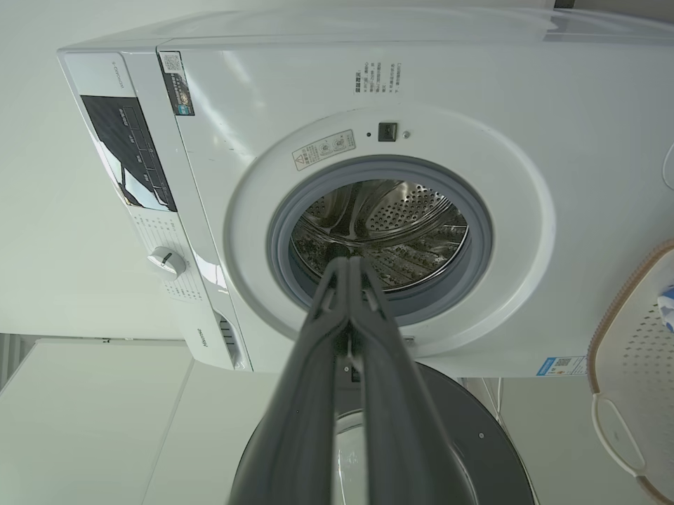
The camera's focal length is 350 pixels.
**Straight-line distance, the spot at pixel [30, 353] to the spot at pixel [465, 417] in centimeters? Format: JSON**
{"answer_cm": 184.4}

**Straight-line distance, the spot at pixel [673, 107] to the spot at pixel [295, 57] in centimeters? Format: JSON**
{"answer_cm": 41.7}

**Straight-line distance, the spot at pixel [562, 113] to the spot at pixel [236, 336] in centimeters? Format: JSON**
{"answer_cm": 61.3}

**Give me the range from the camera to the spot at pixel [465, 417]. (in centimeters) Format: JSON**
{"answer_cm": 57.3}

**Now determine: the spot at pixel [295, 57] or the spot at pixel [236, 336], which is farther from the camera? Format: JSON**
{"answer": "spot at pixel [236, 336]"}

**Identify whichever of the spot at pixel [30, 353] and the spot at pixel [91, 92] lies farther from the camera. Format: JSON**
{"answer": "spot at pixel [30, 353]"}

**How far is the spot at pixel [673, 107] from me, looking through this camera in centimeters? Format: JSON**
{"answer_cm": 36.2}

